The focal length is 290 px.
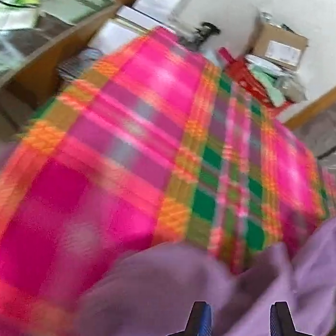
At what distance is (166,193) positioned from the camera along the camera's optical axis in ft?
1.000

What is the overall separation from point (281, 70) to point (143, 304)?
3.745 ft

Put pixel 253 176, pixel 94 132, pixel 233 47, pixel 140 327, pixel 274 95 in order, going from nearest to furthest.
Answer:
pixel 140 327
pixel 94 132
pixel 253 176
pixel 274 95
pixel 233 47

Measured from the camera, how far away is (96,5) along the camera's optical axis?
0.694 m

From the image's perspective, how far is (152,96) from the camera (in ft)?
1.261

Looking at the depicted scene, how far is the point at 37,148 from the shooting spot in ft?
0.826

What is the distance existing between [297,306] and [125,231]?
0.189 m

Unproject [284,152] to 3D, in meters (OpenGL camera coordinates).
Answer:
(0.211, 0.033, -0.518)

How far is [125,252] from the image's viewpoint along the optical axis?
24.3 cm

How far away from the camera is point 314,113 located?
133.2 cm

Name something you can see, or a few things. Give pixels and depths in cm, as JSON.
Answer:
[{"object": "purple garment", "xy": [245, 335], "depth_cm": 16.1}, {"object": "plaid-covered bed", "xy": [92, 201], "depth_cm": 25.4}]

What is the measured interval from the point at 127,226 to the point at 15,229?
0.101 meters

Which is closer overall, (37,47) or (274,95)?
(37,47)

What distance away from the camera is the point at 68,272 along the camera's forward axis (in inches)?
8.15

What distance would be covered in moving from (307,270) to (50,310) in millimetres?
262

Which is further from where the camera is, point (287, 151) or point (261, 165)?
point (287, 151)

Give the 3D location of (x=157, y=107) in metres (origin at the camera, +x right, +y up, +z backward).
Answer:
(-0.015, 0.077, -0.377)

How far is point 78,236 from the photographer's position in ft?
0.751
